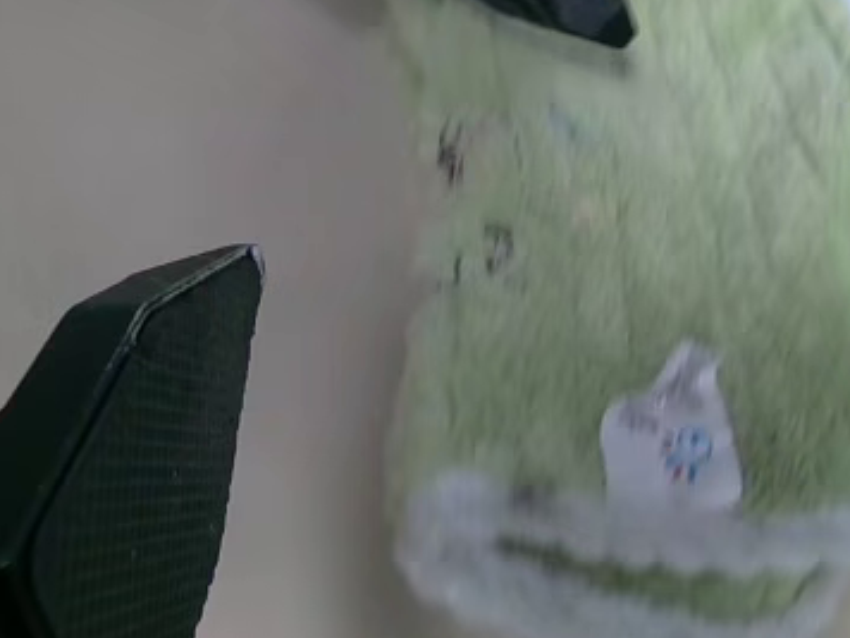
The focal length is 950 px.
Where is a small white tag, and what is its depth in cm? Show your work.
Position in the image: (674, 436)
Edges: (599, 443), (729, 423)
Size in the image = √((729 − 599)² + (443 − 423)²) = 132 px
Real size ≈ 2.3 cm
Distance from the camera = focal length × real size / size in the image = 950 × 2.3 / 132 = 16.6 cm
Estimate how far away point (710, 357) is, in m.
0.166
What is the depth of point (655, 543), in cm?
15.2
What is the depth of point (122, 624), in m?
0.068
